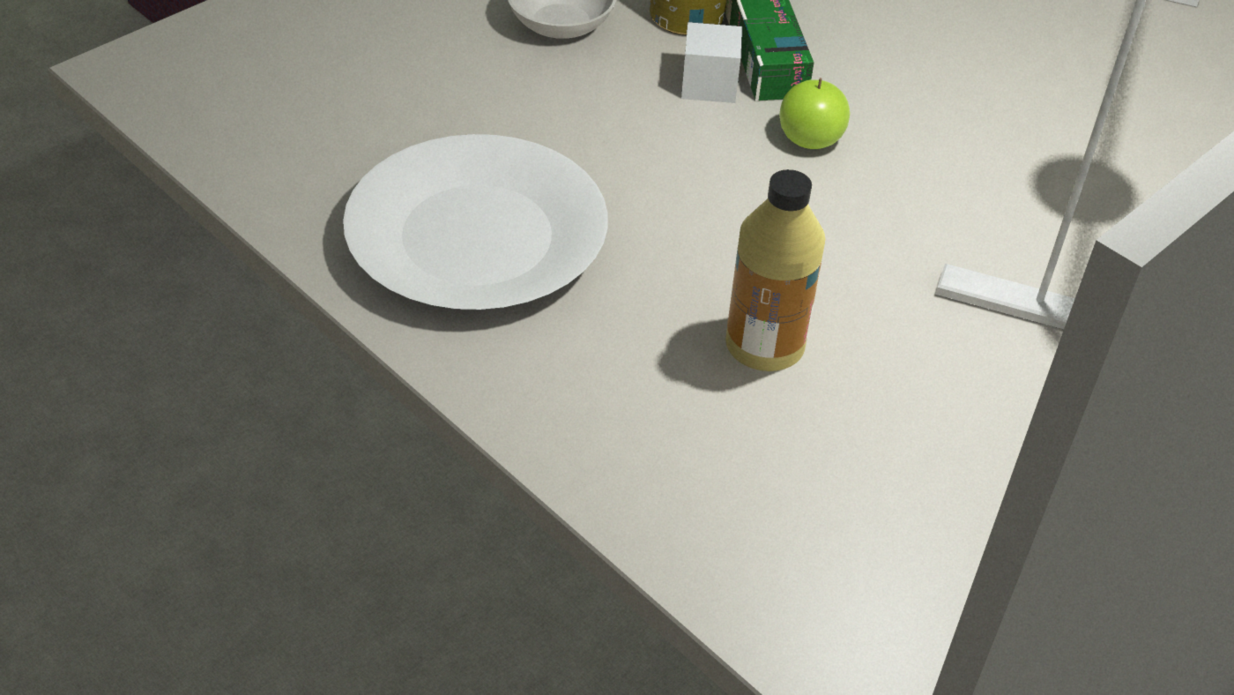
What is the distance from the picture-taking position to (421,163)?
1296mm

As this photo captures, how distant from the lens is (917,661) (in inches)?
39.05

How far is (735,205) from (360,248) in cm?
32.0

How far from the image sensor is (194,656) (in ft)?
6.425

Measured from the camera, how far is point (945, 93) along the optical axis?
142.3 cm

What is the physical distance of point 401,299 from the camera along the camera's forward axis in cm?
120.4

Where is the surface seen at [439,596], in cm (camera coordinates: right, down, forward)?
(-23.8, 33.4, 203.7)

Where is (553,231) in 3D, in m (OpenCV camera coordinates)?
(-0.053, -0.096, 1.260)

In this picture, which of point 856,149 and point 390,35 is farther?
point 390,35

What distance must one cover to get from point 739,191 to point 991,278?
22.7cm

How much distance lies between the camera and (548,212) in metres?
1.276

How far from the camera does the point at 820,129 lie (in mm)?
1320

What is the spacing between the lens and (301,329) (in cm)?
237.0

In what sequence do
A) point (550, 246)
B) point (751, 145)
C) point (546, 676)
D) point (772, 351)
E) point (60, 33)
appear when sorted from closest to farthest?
1. point (772, 351)
2. point (550, 246)
3. point (751, 145)
4. point (546, 676)
5. point (60, 33)

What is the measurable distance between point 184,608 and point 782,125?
111.7 centimetres

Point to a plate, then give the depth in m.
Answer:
(475,221), 1.265 m

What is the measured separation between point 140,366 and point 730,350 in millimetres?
1387

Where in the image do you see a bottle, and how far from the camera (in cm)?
(776, 276), 109.5 cm

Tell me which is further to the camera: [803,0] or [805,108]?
[803,0]
